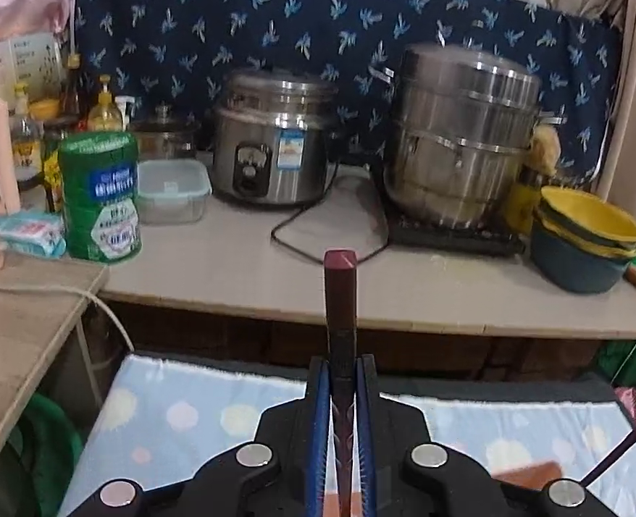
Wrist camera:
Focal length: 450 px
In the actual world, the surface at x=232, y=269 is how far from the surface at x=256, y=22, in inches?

about 25.0 in

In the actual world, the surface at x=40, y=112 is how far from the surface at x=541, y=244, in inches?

about 43.3 in

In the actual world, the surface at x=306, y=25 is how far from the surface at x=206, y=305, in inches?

about 28.1 in

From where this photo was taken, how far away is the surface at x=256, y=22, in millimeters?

about 945 mm

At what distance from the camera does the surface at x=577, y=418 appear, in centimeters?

about 49.9 cm

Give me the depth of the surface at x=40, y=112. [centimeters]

about 82.4 cm

